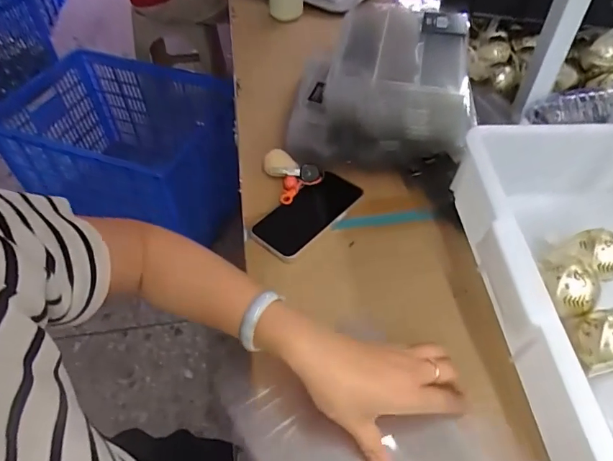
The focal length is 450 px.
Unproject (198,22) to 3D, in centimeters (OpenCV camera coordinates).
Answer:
(-40.3, -77.8, 168.0)

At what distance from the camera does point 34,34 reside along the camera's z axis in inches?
83.51

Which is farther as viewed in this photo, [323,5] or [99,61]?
[99,61]

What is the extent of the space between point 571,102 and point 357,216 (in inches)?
13.81

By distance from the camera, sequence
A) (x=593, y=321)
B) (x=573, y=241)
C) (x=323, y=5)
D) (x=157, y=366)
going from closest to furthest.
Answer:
(x=593, y=321)
(x=573, y=241)
(x=323, y=5)
(x=157, y=366)

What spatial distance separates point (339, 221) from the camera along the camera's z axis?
55.9 cm

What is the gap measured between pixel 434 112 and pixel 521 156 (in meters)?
0.113

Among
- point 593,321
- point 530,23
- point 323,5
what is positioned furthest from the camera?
point 323,5

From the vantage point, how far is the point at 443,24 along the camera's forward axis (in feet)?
1.930

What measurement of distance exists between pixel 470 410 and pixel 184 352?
976mm

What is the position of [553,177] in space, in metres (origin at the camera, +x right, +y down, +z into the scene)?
(0.292, -0.063, 0.530)

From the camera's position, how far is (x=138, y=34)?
1.835 metres

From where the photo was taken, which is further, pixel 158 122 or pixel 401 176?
pixel 158 122

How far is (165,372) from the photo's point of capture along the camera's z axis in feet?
4.050

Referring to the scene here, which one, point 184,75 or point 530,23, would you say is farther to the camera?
point 184,75

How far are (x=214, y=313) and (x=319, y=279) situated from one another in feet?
0.542

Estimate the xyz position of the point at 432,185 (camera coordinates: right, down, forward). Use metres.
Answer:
(0.159, -0.057, 0.567)

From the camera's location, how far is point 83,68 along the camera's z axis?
156.7cm

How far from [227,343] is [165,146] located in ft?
2.563

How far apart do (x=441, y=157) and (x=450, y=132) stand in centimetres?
6.9

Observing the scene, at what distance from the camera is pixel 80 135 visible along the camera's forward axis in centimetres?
174.1

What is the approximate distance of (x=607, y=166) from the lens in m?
0.526

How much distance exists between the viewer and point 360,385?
1.160ft
